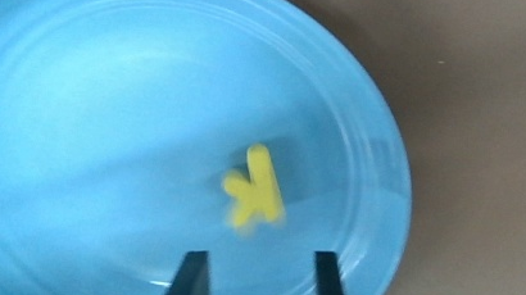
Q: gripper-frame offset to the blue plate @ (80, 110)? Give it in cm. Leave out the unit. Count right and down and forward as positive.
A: (-7.4, -5.1, 3.7)
